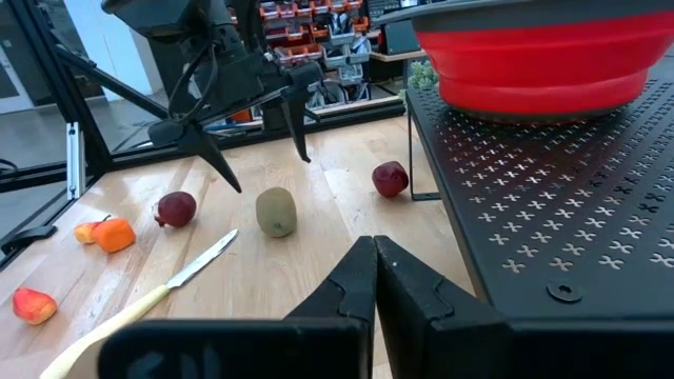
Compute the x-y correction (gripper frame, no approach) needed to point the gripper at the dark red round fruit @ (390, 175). 0.054 m to the right, 0.074 m down
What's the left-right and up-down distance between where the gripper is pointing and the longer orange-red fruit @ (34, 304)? 0.299 m to the left, 0.156 m down
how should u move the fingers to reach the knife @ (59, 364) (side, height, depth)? 0.230 m to the left, 0.164 m down, 0.103 m forward
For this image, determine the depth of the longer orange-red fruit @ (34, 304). approximately 0.318 m
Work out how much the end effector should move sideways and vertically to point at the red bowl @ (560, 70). 0.121 m to the right, 0.054 m up
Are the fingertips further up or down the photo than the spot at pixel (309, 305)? up
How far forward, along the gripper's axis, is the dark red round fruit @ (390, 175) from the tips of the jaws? approximately 0.310 m
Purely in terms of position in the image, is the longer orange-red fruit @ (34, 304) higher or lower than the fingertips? lower
